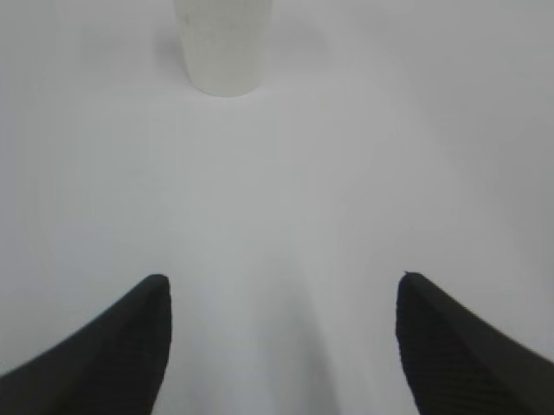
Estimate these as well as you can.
The gap from the gripper tips to the matt white paper cup at 223,32 is around 184 mm.
